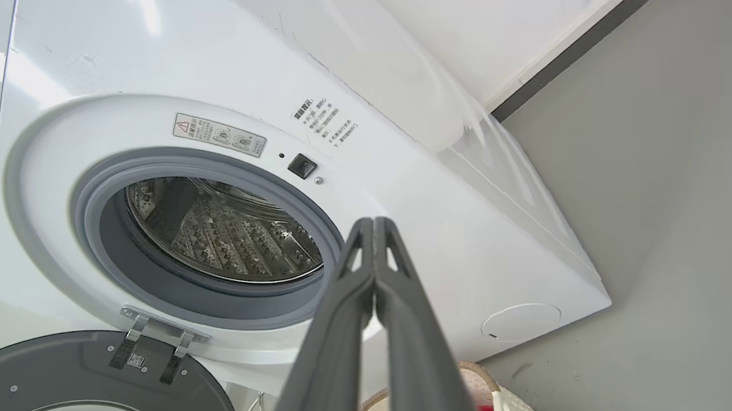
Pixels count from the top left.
<question>What's the depth of point (136, 378) in this frame? Tell me briefly.</question>
<answer>49.2 cm, roughly.</answer>
<question>Need depth of point (133, 107) from the camera. Tell me briefly.</question>
<answer>Roughly 29.8 cm.</answer>
<question>Point (438, 95) and point (679, 109): distance? Tell me briefly.</question>
<answer>About 42.8 cm, straight-line.</answer>
